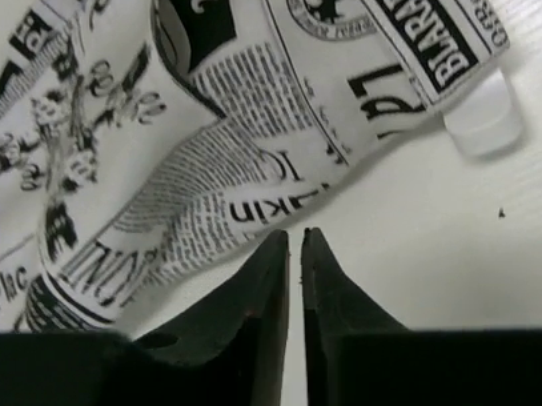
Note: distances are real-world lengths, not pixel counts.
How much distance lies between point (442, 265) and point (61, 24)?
0.862 feet

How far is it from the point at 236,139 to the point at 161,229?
77mm

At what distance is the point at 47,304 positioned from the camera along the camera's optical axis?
0.308 m

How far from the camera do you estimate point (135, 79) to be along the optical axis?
0.232m

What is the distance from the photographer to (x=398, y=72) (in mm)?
203

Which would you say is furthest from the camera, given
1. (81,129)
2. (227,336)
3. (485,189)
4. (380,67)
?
(81,129)

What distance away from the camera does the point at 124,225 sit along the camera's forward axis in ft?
0.865

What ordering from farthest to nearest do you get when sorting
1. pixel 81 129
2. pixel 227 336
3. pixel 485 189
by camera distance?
pixel 81 129 > pixel 485 189 > pixel 227 336

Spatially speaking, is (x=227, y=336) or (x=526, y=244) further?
(x=526, y=244)

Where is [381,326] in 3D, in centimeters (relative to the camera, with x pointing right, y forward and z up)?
(1.7, 8.2, -1.9)

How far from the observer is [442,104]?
0.683ft

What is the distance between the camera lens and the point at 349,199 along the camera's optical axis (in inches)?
10.46

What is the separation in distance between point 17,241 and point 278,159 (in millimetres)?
212

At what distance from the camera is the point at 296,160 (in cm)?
23.2

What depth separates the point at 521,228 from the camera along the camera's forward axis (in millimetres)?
228

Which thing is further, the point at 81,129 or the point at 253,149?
the point at 81,129

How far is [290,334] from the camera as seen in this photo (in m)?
0.078

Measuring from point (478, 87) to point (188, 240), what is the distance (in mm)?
167

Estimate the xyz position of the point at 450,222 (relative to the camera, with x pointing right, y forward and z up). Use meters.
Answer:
(0.085, 0.243, -0.009)

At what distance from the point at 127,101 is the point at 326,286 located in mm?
169

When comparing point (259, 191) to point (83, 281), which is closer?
point (259, 191)

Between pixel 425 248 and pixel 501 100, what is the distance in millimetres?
80

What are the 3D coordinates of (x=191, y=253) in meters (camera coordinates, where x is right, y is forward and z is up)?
(-0.043, 0.291, -0.027)
